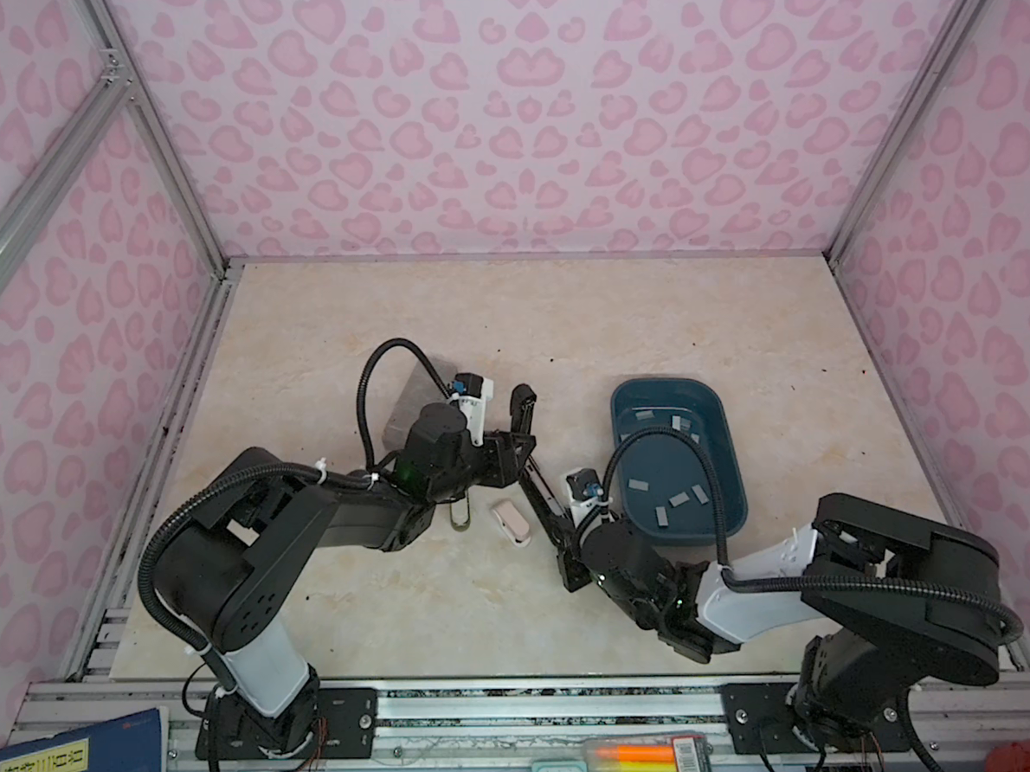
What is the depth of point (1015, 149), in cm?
85.4
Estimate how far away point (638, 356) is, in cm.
109.3
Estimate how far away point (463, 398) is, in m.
0.833
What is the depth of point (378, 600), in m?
0.845
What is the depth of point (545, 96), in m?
1.023
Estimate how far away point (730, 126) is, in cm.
106.3
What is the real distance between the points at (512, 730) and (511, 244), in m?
0.790
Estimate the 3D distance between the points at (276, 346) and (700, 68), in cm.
82.2
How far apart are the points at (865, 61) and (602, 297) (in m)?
0.545
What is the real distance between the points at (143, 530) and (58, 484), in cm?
14.0
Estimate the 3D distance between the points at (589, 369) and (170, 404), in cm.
70.6
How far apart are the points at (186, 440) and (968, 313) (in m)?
1.191
